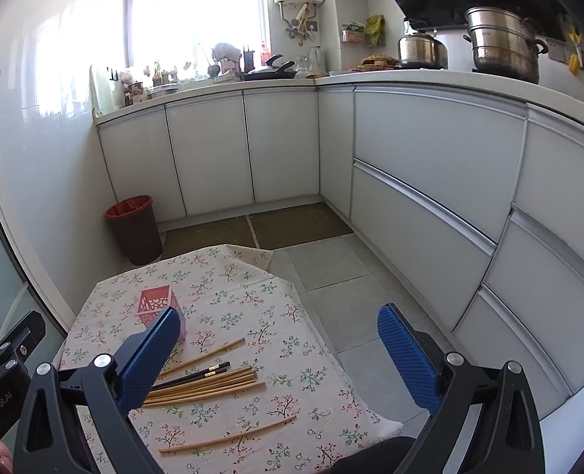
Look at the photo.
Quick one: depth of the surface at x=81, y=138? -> 29.3in
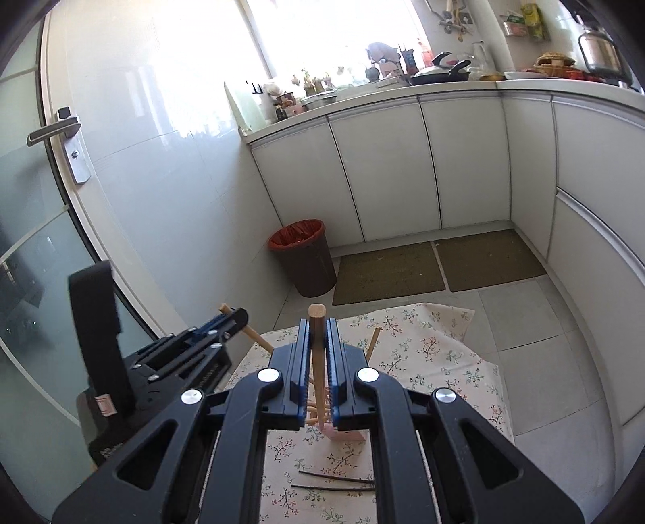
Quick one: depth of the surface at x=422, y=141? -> 35.3in
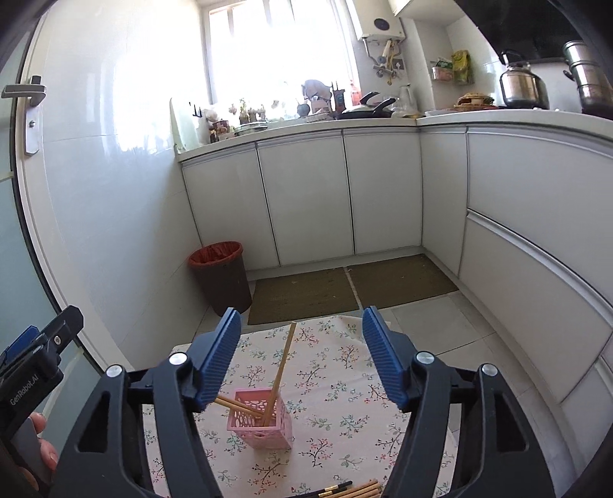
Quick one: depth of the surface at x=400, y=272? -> 45.9in
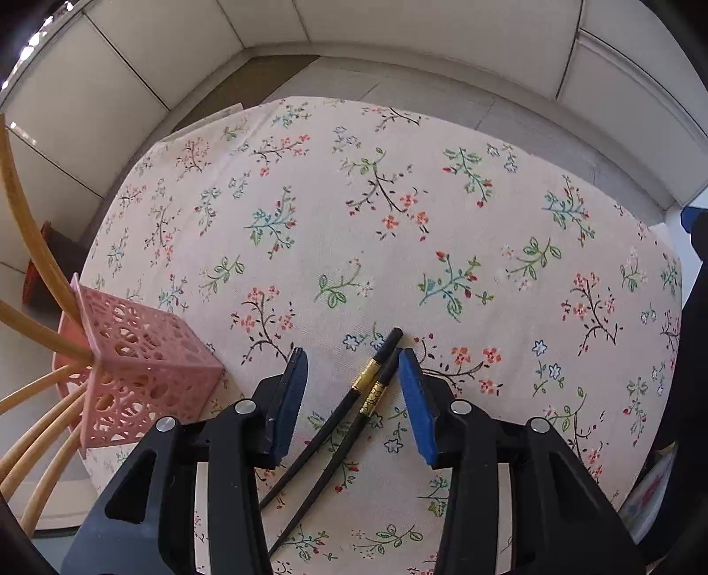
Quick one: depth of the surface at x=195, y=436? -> 2.5in
